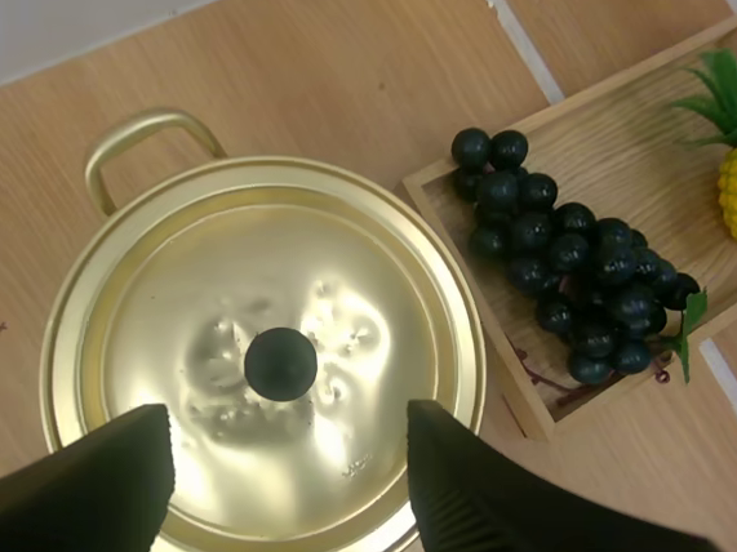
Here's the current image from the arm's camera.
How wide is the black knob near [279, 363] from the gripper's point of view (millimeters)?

~25 mm

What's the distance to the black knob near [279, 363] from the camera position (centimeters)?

~17.0 cm

